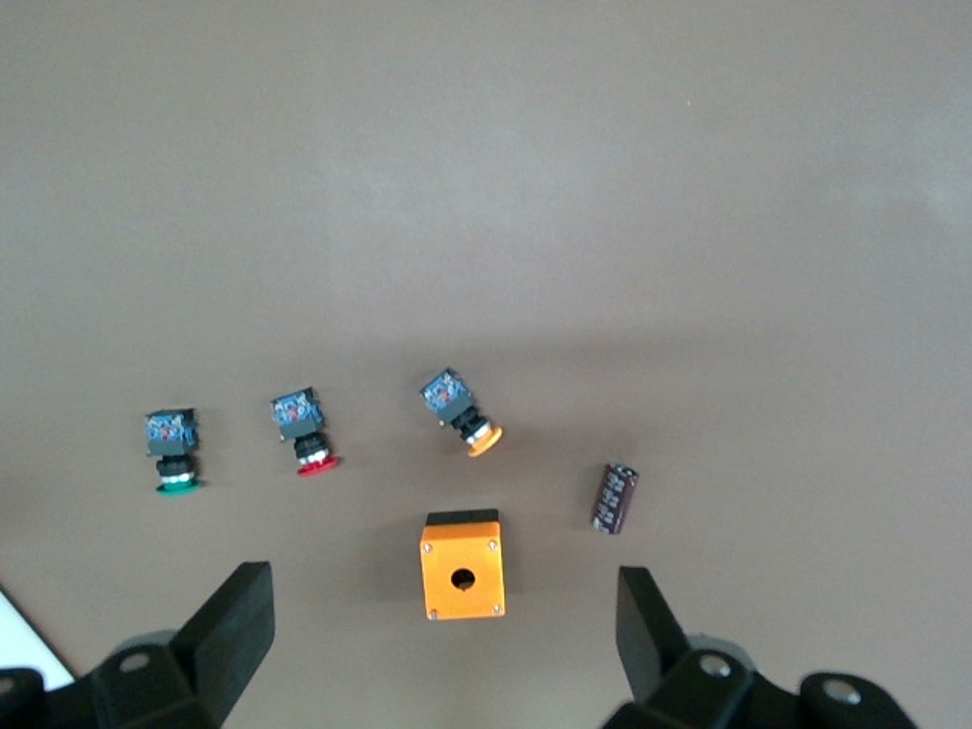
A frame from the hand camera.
What is the Euclidean distance from the gripper fingertips to the orange box located at column 460, row 547? Use millimeters. Leave out the unit.
Answer:
375
